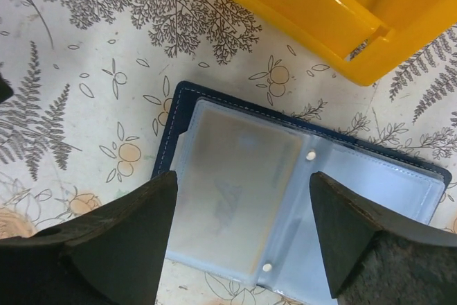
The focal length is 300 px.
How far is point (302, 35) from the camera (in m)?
0.126
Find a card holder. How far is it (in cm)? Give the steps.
Location: (244, 155)
Edge pixels: (262, 285), (315, 128)
Size in pixels = √((315 - 262)² + (285 - 128)²) = 166 px
Physical size ≈ 9.5 cm
Distance from the camera = focal length × physical size / size in pixels = 300 × 9.5 / 166 = 17.2 cm
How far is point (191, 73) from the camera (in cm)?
16.2
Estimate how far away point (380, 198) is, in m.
0.172
